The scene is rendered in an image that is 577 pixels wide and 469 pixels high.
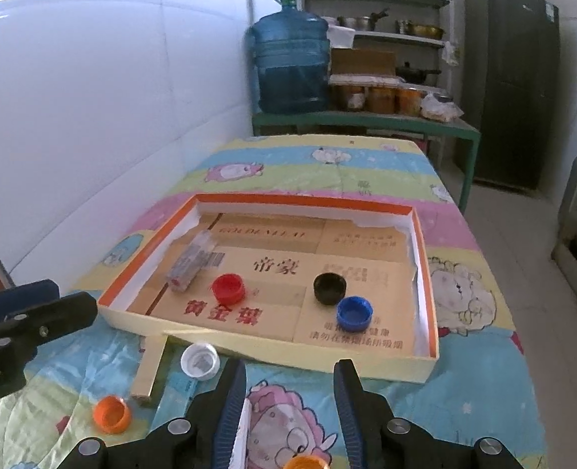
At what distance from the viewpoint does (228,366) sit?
105mm

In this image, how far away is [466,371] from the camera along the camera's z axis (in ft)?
0.66

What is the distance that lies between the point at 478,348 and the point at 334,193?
1.035 ft

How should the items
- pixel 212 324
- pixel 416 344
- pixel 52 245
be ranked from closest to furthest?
pixel 416 344, pixel 212 324, pixel 52 245

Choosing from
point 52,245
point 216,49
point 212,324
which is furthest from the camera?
point 216,49

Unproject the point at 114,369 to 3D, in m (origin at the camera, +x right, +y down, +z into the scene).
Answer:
(-0.155, 0.112, 0.222)

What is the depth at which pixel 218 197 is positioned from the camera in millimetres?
426

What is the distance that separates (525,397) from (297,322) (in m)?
0.21

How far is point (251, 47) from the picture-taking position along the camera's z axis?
3.206 feet

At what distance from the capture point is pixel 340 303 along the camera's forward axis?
0.26 m

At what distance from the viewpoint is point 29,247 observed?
0.26 meters

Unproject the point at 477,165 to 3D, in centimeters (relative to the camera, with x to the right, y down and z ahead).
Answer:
(125.4, -51.9, 177.3)

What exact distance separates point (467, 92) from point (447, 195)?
179.9 cm

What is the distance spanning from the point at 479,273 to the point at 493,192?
189.0 centimetres

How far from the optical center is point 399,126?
3.188 ft

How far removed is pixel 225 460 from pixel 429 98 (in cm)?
118.5

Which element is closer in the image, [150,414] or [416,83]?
[150,414]

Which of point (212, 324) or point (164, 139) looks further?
point (164, 139)

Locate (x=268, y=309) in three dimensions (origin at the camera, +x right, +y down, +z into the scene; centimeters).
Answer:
(-1.9, 6.8, 27.4)

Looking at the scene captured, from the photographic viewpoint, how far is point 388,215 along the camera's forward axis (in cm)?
37.5

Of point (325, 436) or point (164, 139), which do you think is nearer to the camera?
point (325, 436)

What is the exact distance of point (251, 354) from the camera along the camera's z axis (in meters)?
0.22

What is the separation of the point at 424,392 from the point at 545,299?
1.20 metres
